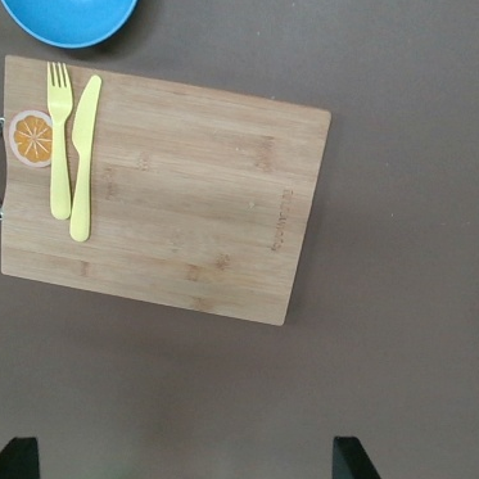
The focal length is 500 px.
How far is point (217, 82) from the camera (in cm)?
49.6
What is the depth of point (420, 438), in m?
0.612
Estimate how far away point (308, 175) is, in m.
0.507
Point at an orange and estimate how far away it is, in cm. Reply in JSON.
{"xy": [30, 126], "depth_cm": 50.9}
